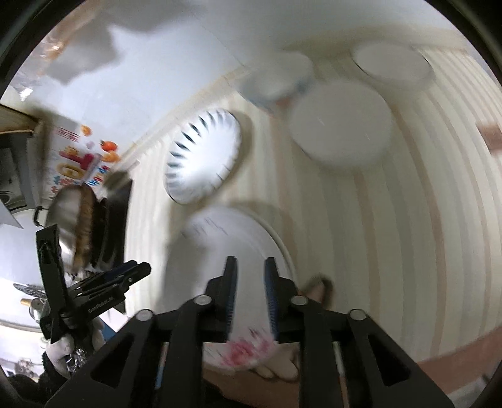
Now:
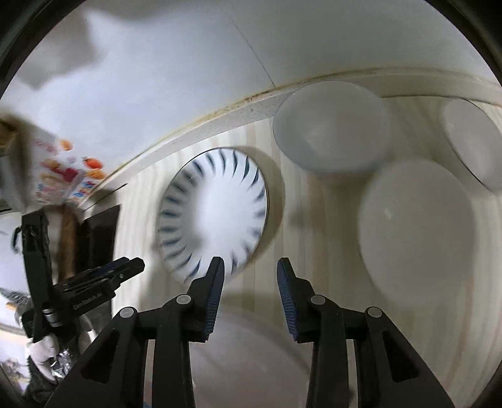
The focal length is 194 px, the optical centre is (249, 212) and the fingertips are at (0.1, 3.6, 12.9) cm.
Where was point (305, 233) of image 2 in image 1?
[267, 151]
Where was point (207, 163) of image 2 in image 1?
[200, 122]
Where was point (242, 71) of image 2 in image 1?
[217, 58]
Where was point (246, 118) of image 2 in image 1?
[226, 90]
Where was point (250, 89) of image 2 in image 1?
[224, 70]
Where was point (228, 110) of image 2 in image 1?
[212, 87]
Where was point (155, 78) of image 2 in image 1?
[159, 70]
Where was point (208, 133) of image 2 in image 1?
[200, 105]
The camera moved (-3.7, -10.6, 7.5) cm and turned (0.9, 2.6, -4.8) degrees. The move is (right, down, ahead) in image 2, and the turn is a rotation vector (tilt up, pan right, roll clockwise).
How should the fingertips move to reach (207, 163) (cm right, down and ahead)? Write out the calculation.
Same point in image 1: (200, 122)
Lens distortion: too large to triangulate
Estimated depth ≈ 27.1 cm
Right of the camera ≈ -6.0 cm
Down from the camera ≈ -7.2 cm
From the fingertips = (right, down, depth) - fingertips = (-6.0, -7.2, 27.1) - (0.1, 3.6, 12.9) = (-6.1, -10.8, 14.2) cm
Between the fingers? no
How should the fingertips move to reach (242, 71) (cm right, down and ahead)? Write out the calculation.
Same point in image 1: (217, 58)
Lens distortion: too large to triangulate
Estimated depth ≈ 18.8 cm
Right of the camera ≈ -0.9 cm
Down from the camera ≈ -17.0 cm
From the fingertips = (right, down, depth) - fingertips = (-0.9, -17.0, 18.8) - (0.1, 3.6, 12.9) = (-1.0, -20.6, 5.9) cm
Between the fingers? no
